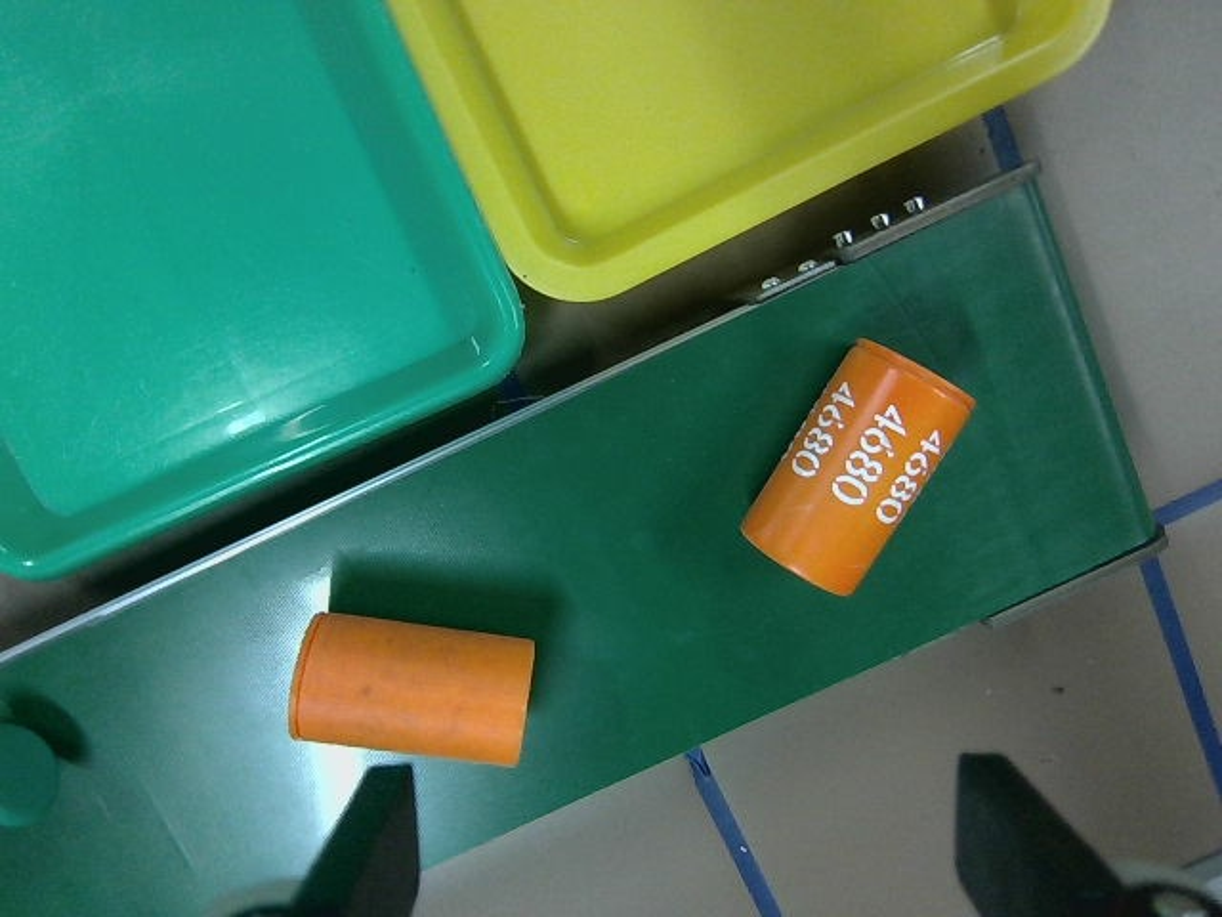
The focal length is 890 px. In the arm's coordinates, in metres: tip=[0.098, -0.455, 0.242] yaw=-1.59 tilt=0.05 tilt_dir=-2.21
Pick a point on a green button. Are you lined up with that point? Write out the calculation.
Green button: at (27, 763)
Spot straight below the gripper: (626, 545)
Offset right in the image ≈ -0.229 m
Offset up in the image ≈ -0.075 m
Image right, in the arm's axes = (cos(yaw), sin(yaw)) = (cos(-1.59), sin(-1.59)) = (-0.019, -1.000)
Image up, in the arm's axes = (-sin(yaw), cos(yaw)) = (1.000, -0.019)
Move = offset right × image right + offset up × image up = -0.229 × (-0.019, -1.000) + (-0.075) × (1.000, -0.019) = (-0.071, 0.230) m
Target = tip + move = (0.098, -0.455) + (-0.071, 0.230) = (0.027, -0.225) m
Distance to move = √((-0.071)² + 0.230²) = 0.241 m
Lined up (within 0.02 m)? 0.241 ≥ 0.02, so no
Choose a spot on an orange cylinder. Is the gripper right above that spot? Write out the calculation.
Orange cylinder: at (884, 421)
Spot straight below the gripper: (626, 545)
Offset right in the image ≈ 0.087 m
Offset up in the image ≈ 0.048 m
Image right, in the arm's axes = (cos(yaw), sin(yaw)) = (cos(-1.59), sin(-1.59)) = (-0.019, -1.000)
Image up, in the arm's axes = (-sin(yaw), cos(yaw)) = (1.000, -0.019)
Move = offset right × image right + offset up × image up = 0.087 × (-0.019, -1.000) + 0.048 × (1.000, -0.019) = (0.046, -0.088) m
Target = tip + move = (0.098, -0.455) + (0.046, -0.088) = (0.144, -0.543) m
Distance to move = √(0.046² + (-0.088)²) = 0.099 m
Lined up (within 0.02 m)? 0.099 ≥ 0.02, so no
